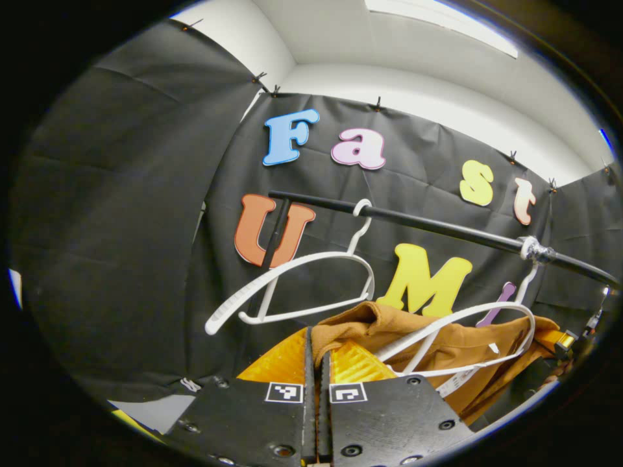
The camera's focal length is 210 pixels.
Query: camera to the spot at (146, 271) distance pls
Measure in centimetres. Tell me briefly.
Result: Close to 54.3 cm.
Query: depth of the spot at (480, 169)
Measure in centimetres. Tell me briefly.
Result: I'd estimate 58.8 cm.
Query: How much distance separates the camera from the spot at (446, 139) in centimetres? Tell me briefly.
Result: Looks like 63.7 cm.
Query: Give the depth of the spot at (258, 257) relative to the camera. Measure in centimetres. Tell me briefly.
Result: 69.1 cm, roughly.
